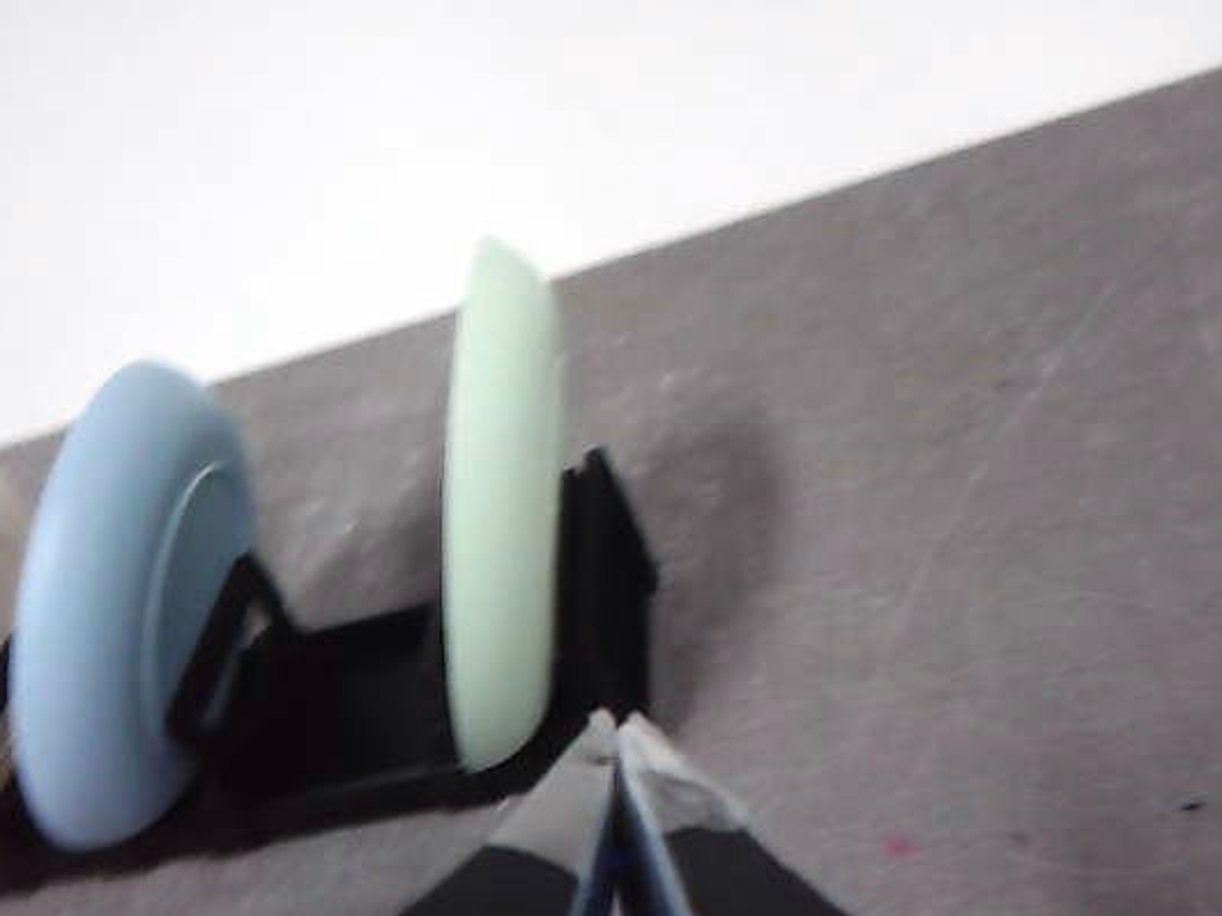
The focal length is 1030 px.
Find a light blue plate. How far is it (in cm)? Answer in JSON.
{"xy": [143, 523], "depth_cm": 35.8}
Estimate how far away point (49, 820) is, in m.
0.360
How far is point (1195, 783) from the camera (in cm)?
32.6
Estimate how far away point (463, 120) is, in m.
0.710
